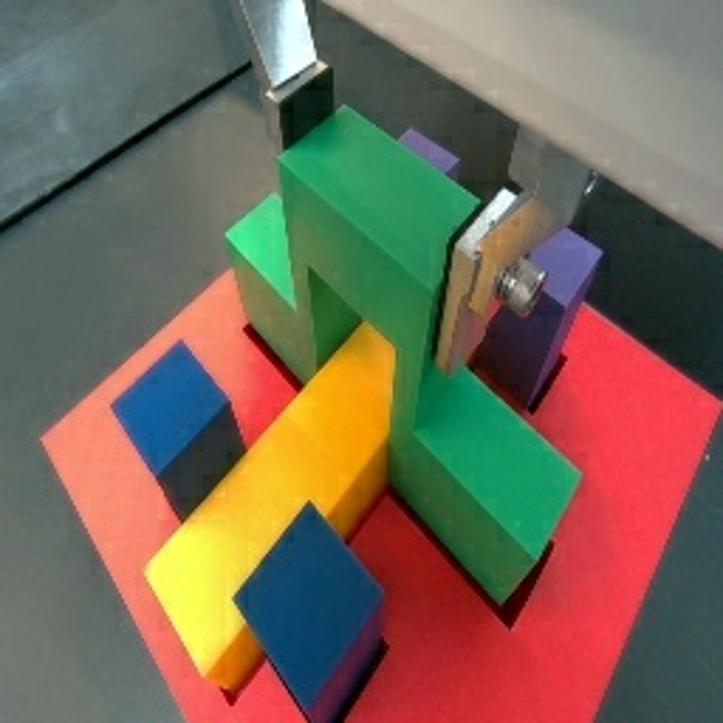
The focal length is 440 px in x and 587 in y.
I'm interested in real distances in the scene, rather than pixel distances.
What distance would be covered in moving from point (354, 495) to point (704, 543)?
0.195 m

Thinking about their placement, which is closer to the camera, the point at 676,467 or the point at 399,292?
the point at 399,292

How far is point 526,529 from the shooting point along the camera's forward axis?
14.6 centimetres

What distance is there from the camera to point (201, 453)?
0.494ft

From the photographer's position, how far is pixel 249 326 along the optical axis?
0.788 feet

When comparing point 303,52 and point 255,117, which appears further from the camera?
point 255,117

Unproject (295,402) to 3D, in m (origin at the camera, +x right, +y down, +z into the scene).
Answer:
(-0.023, 0.012, 0.178)

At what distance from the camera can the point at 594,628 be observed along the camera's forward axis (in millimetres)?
163

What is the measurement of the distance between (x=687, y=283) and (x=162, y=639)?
300 millimetres

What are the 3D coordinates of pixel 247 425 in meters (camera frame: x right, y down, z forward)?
(-0.050, 0.023, 0.208)

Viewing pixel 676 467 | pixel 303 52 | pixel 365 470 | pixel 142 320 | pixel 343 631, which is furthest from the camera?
pixel 142 320

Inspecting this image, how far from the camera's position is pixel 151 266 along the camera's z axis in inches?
13.14

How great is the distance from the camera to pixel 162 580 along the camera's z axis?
0.149 meters

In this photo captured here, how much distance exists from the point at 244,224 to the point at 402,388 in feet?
0.353

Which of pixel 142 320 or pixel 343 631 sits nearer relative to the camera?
pixel 343 631

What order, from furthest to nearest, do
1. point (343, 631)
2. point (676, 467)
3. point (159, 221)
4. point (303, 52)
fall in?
point (159, 221) > point (676, 467) > point (303, 52) > point (343, 631)

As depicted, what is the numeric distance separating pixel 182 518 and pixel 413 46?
5.52 inches

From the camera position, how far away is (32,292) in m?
0.327

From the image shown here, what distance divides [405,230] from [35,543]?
9.67 inches

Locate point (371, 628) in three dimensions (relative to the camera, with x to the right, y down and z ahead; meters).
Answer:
(0.005, 0.057, 0.126)

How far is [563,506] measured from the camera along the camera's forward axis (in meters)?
0.149

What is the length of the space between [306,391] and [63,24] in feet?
1.243

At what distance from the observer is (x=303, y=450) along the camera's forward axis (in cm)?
16.9
